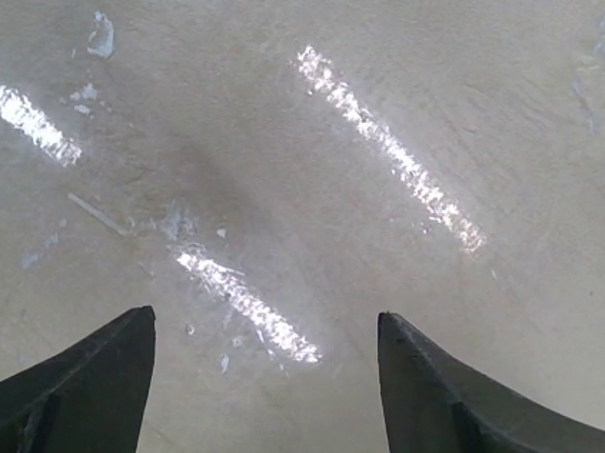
distance pixel (209, 410) and pixel (282, 7)
(in cm) Digits only. 16.8
What distance separates pixel (9, 409) from the camera, in cm? Digits only. 8.0
Tell me the distance from the viewpoint to pixel (252, 70). (in cm) Digits only. 20.6
pixel (228, 146) or pixel (426, 450) nearer to camera pixel (426, 450)
